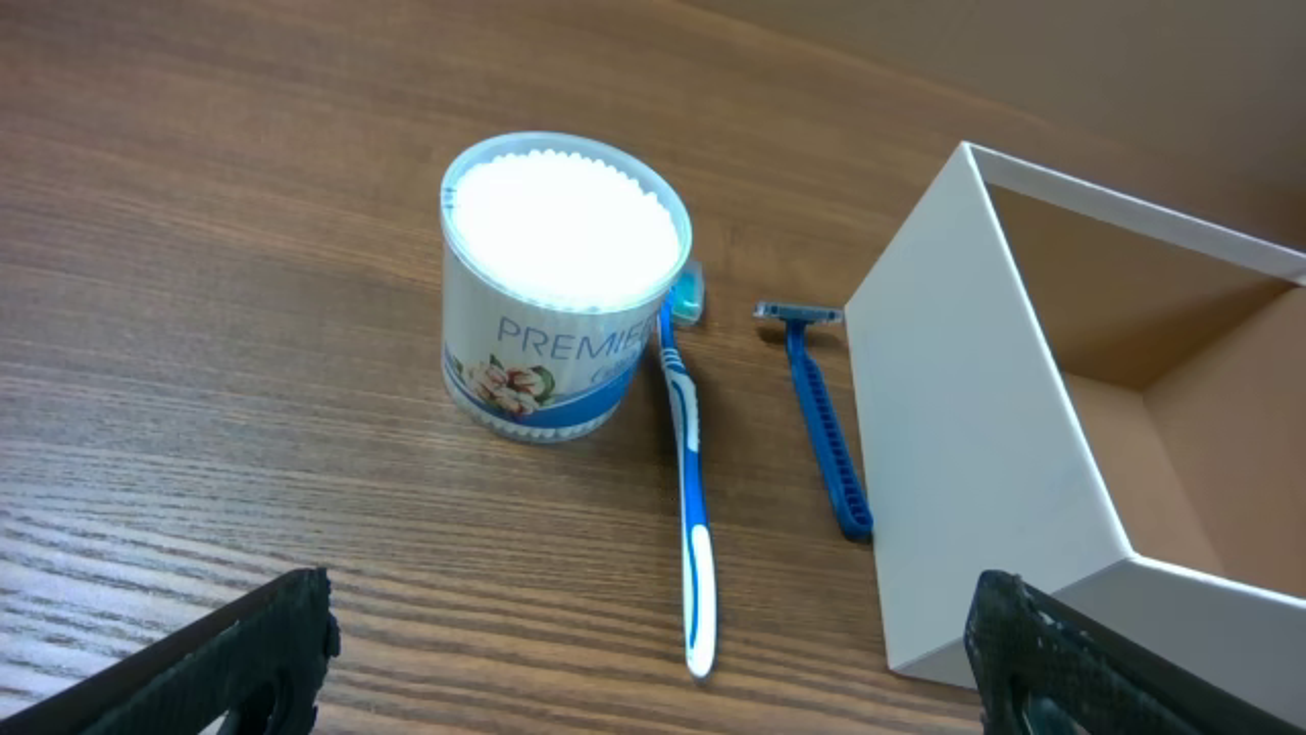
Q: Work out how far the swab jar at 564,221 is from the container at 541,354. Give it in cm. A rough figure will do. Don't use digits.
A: four centimetres
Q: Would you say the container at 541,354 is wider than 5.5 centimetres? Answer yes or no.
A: yes
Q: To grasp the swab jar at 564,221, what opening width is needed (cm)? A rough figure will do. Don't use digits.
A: seven centimetres
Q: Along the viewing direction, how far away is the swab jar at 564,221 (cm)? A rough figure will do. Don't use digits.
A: twenty-one centimetres
